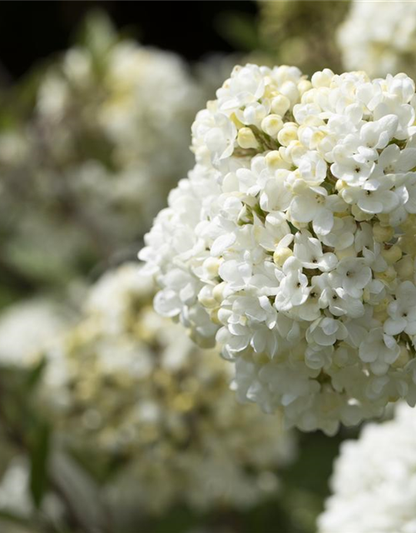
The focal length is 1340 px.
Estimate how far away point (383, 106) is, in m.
0.385
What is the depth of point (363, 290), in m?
0.382
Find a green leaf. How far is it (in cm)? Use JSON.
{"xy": [39, 462], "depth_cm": 53.1}
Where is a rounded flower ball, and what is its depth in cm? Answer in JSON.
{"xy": [156, 409], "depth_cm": 55.8}
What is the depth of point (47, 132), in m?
0.761
